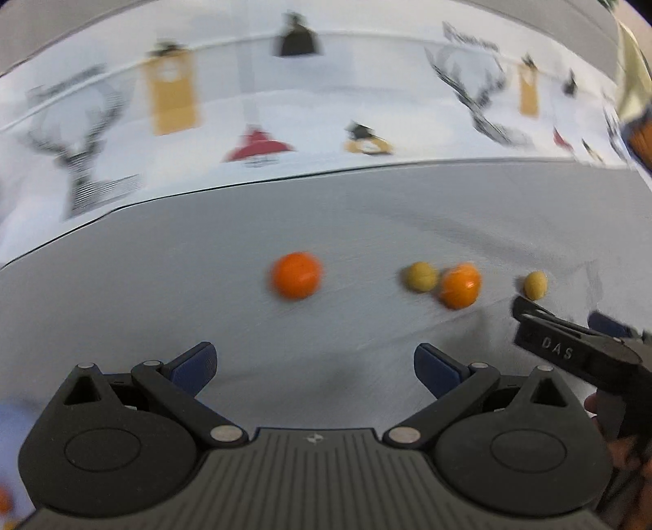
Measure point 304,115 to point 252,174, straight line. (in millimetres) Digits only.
117

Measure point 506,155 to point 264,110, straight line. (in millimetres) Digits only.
363

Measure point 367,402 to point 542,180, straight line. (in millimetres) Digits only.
410

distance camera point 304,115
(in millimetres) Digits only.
362

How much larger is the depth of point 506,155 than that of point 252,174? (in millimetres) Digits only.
52

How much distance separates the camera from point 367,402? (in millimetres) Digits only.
194

